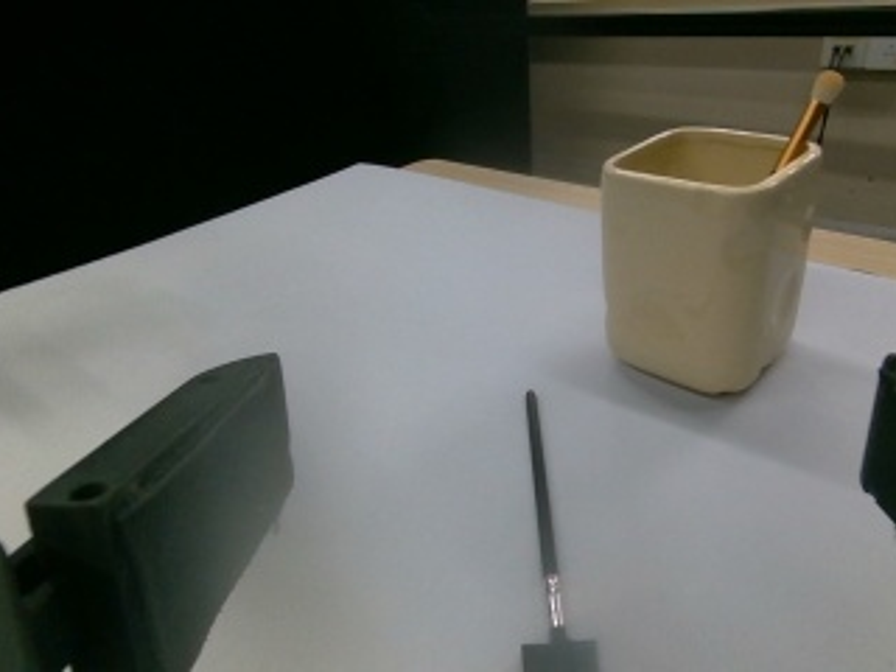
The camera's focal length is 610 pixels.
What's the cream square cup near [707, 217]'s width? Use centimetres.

roughly 9.5 centimetres

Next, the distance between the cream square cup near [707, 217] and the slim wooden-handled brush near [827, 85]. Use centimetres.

roughly 8.9 centimetres

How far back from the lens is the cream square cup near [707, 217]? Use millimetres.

roughly 249 millimetres

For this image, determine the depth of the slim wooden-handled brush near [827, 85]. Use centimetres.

roughly 26.9 centimetres

